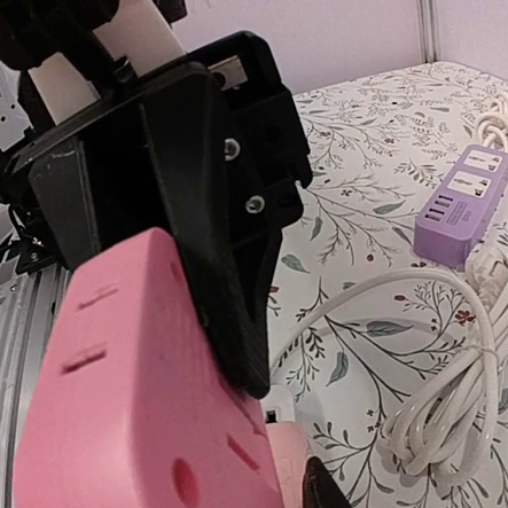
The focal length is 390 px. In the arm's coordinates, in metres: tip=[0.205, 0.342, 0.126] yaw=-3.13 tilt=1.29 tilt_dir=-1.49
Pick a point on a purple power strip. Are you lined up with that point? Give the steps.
Purple power strip: at (452, 223)
Going straight down, the gripper lands at: (254, 474)
Error right in the image ≈ 0.140 m
Error up in the image ≈ 0.192 m
Image right, in the arm's axes = (cos(yaw), sin(yaw)) = (cos(-3.13), sin(-3.13)) = (-1.000, -0.012)
Image up, in the arm's axes = (-sin(yaw), cos(yaw)) = (0.012, -1.000)
Move = error right × image right + error up × image up = 0.140 × (-1.000, -0.012) + 0.192 × (0.012, -1.000) = (-0.138, -0.194) m
Goal = tip + move = (0.205, 0.342) + (-0.138, -0.194) = (0.067, 0.148) m
Length of the move = √((-0.138)² + (-0.194)²) = 0.238 m
Lined up (within 0.02 m)? 0.238 ≥ 0.02, so no
